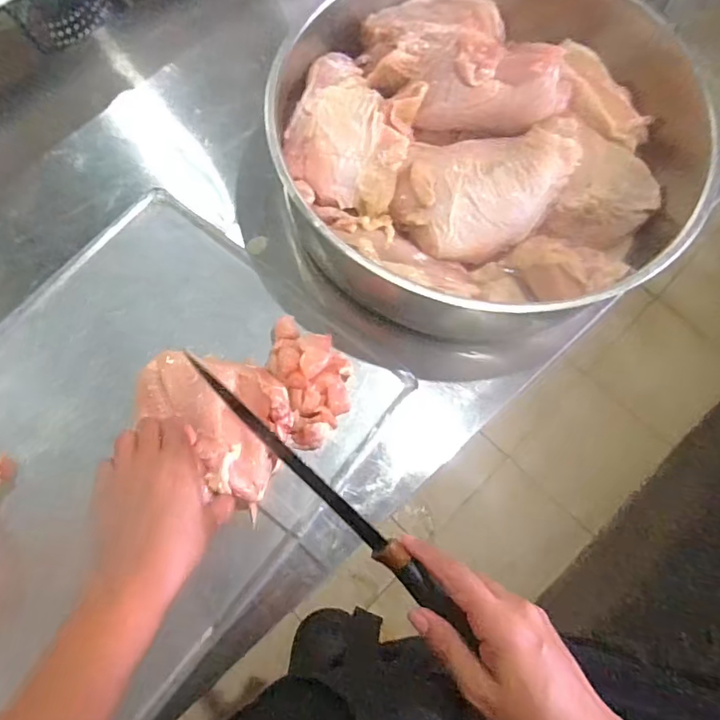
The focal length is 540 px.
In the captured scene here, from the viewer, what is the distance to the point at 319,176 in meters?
0.49

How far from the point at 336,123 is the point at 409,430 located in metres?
0.28

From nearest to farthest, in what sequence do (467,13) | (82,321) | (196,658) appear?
(196,658) < (82,321) < (467,13)

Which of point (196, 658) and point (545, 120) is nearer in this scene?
point (196, 658)

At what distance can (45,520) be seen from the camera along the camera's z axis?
16.23 inches

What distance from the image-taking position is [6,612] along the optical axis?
0.38 m

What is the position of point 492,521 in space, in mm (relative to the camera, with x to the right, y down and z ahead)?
(301, 378, 1265)

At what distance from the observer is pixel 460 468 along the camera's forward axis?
1.31 metres

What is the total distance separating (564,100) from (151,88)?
412 millimetres

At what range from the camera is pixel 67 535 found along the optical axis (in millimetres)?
416

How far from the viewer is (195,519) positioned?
350mm

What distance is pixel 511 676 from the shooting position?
300 mm

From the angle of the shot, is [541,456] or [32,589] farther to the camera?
[541,456]

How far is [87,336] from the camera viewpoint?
18.59 inches

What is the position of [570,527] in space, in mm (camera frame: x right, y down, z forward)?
(446, 363, 1192)

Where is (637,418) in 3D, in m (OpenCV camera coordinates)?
(0.706, 0.159, 1.473)

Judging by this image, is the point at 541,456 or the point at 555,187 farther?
the point at 541,456

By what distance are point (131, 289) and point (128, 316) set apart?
1.04 inches

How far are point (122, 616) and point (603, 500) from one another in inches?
55.11

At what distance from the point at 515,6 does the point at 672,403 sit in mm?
1136

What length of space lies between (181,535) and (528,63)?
478mm

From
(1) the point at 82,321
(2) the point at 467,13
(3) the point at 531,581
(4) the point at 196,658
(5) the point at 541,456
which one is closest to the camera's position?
(4) the point at 196,658

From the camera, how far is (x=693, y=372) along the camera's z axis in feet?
4.80
